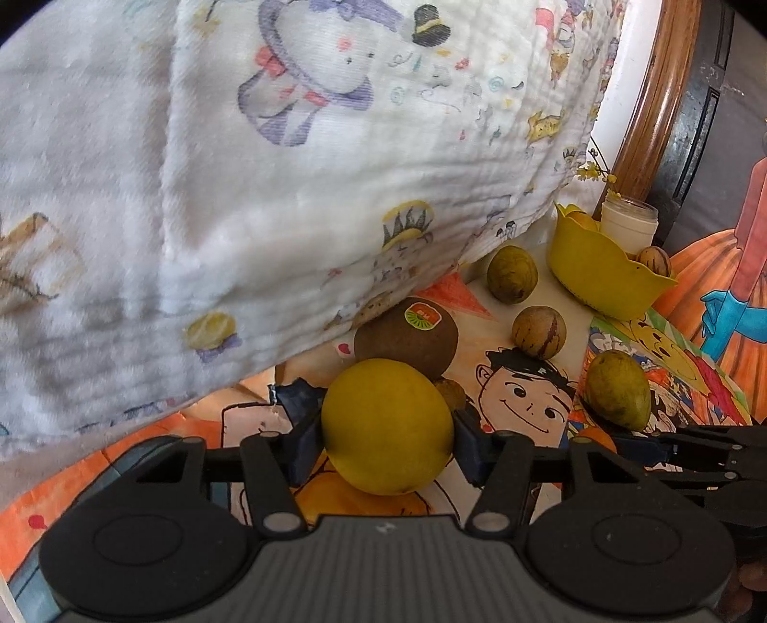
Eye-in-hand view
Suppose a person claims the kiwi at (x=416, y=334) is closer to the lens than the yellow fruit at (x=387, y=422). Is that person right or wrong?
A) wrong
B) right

A

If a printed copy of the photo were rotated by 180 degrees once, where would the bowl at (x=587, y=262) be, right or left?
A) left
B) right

A

